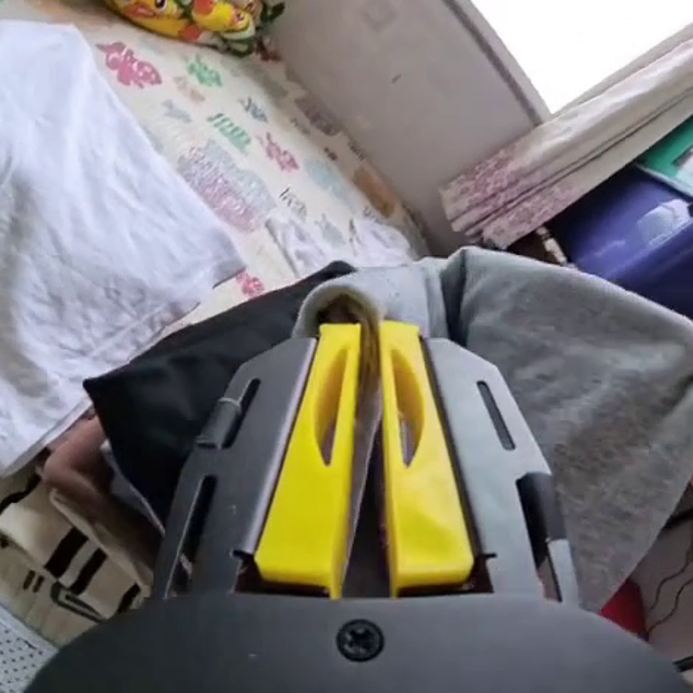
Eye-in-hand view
[INFO] range to the surface at (x=606, y=146) (cm): 87.0
[INFO] distance to the surface at (x=528, y=223) minus distance to the surface at (x=216, y=180) (cm): 41.3
[INFO] depth of the surface at (x=643, y=229) (cm): 75.7
